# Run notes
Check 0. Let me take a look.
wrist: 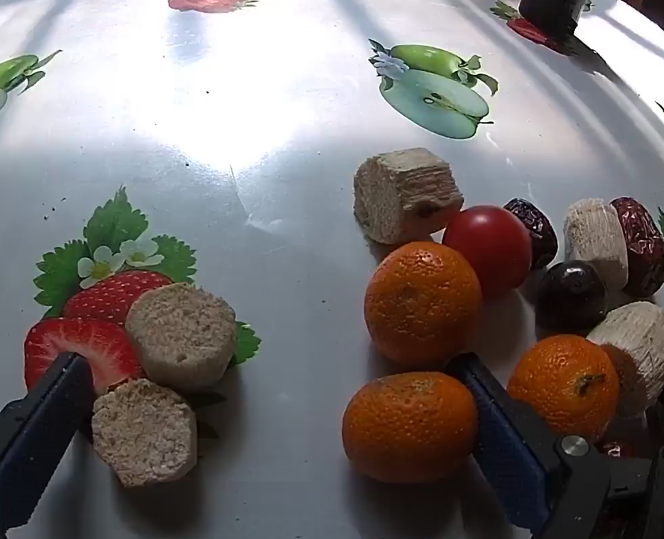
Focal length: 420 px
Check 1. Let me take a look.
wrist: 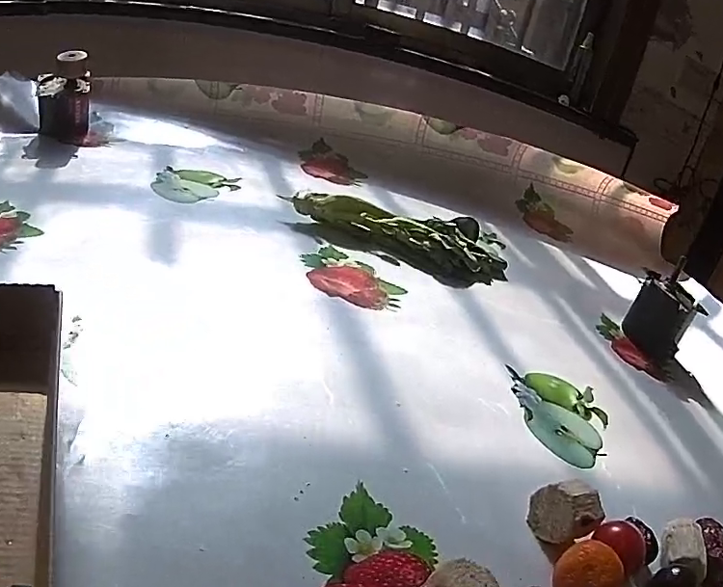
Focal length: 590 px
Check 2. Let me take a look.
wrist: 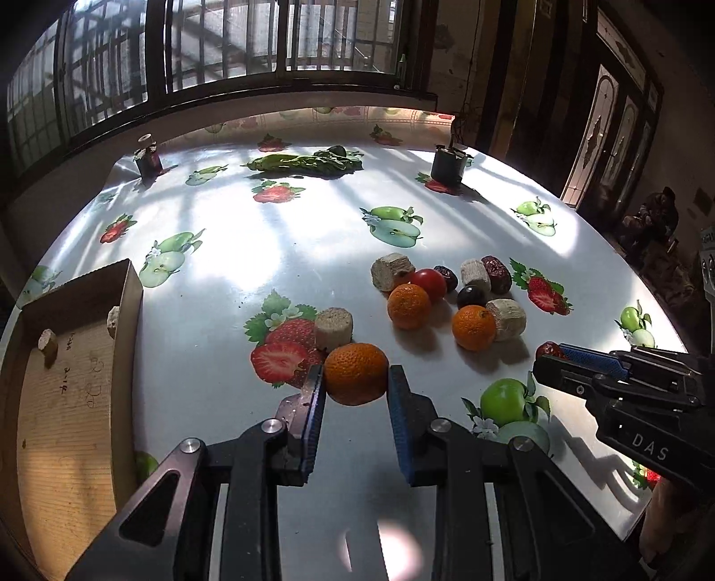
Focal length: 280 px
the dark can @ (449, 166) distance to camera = 40.0 cm.
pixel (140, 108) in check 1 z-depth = 64.3 cm.
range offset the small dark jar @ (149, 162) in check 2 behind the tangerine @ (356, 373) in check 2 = 30.2 cm.
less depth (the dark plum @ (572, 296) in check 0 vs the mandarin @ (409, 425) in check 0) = The mandarin.
